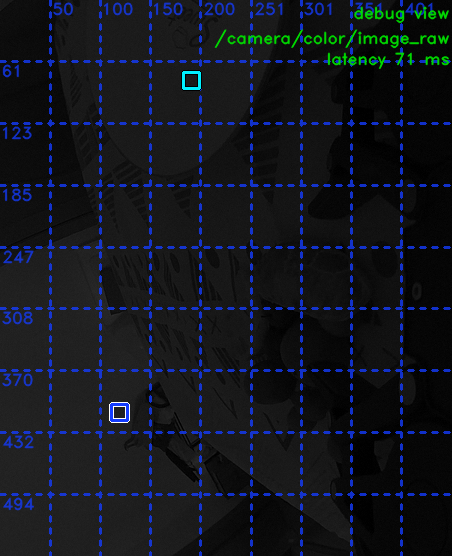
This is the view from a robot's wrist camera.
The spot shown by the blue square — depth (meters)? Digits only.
1.8
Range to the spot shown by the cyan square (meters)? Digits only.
0.2
